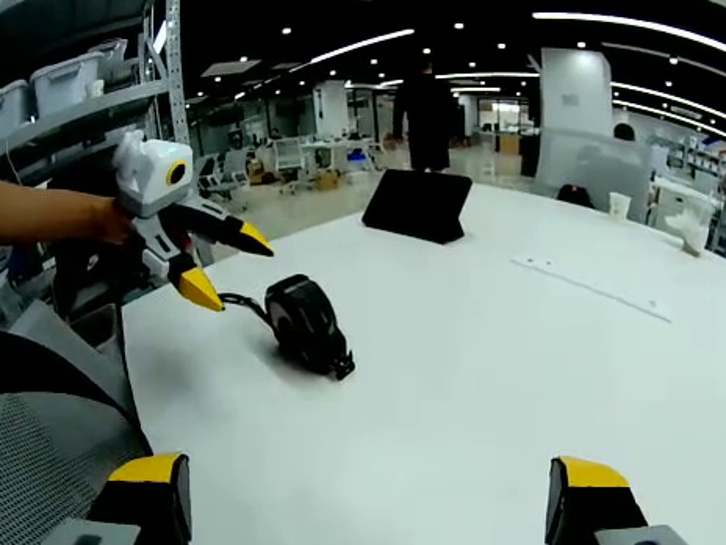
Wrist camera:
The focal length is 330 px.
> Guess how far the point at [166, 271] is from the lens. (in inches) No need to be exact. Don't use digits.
eleven inches
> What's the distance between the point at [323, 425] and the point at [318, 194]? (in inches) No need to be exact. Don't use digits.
one hundred fifty-six inches
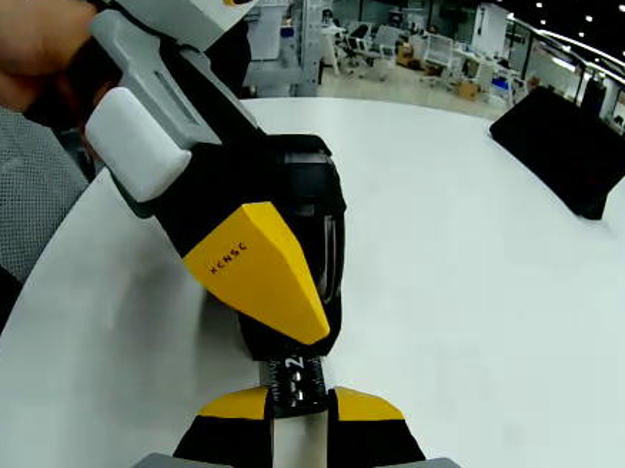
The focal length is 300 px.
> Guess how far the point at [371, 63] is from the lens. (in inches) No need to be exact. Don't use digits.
one hundred forty-six inches
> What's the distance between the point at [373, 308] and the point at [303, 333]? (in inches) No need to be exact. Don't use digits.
three inches
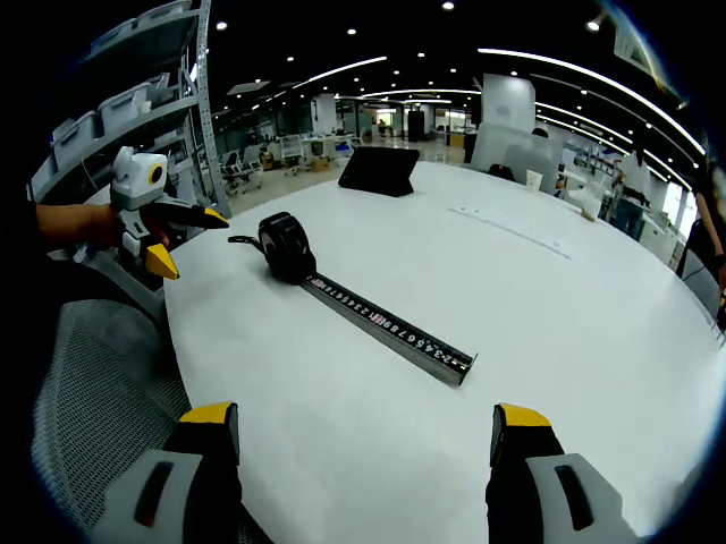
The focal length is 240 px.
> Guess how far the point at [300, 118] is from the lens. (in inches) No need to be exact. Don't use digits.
one hundred ninety-one inches
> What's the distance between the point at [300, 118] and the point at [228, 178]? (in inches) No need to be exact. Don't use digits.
one hundred nine inches
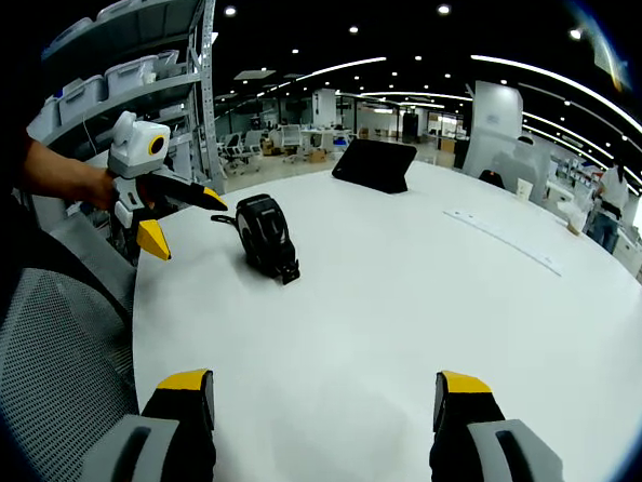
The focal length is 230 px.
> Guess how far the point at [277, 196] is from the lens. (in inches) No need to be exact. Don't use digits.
twenty inches
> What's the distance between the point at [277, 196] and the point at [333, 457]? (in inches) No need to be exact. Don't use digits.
twenty inches
